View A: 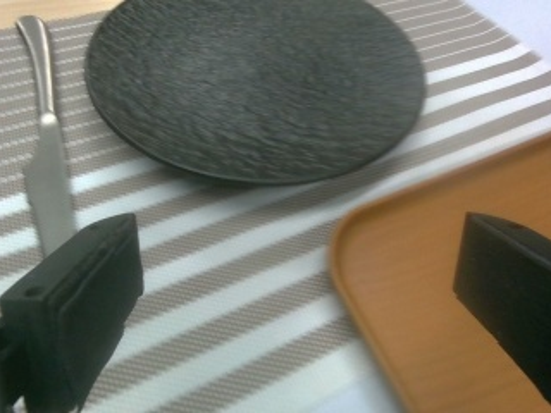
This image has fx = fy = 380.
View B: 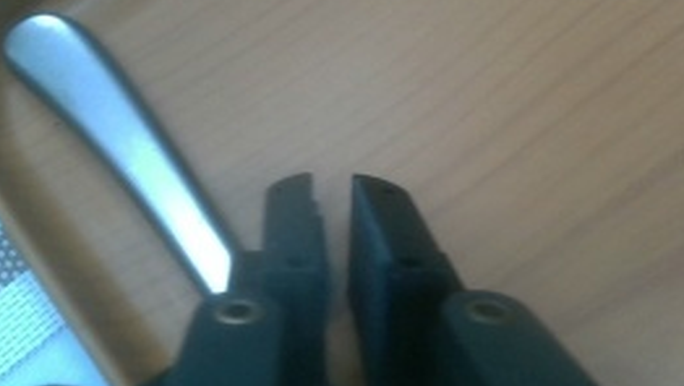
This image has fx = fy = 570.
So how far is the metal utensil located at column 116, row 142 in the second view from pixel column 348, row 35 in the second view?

0.056 m

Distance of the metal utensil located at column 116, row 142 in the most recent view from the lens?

0.113 m

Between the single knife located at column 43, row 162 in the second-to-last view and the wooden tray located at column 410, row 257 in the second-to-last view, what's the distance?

0.198 m

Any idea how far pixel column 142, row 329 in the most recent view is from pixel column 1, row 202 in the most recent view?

0.036 m

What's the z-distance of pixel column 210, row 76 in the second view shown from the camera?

0.122 m

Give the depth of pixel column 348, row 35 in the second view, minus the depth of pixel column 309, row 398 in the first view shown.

-0.022 m

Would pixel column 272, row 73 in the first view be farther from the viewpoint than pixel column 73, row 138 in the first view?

yes

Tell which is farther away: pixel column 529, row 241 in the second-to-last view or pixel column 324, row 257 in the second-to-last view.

pixel column 324, row 257 in the second-to-last view

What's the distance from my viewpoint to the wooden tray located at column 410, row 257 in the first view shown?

0.186 m

